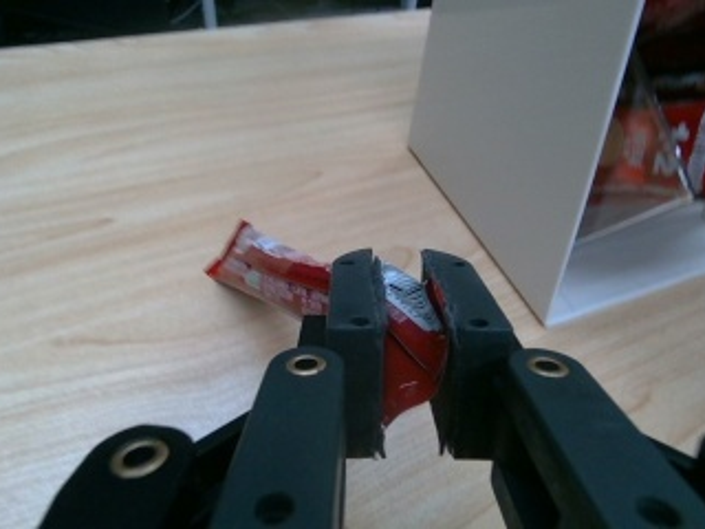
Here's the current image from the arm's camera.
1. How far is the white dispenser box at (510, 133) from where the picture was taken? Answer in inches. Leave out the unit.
7.1
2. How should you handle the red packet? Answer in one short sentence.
Hold it firmly but gently so the wrapper doesn't tear or the contents get crushed.
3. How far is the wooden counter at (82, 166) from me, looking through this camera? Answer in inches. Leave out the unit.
8.9
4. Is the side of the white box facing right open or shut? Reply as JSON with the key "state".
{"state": "open"}
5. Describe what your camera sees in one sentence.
My black gripper is holding a red packet over a light wooden surface, next to a white box with red packages inside.
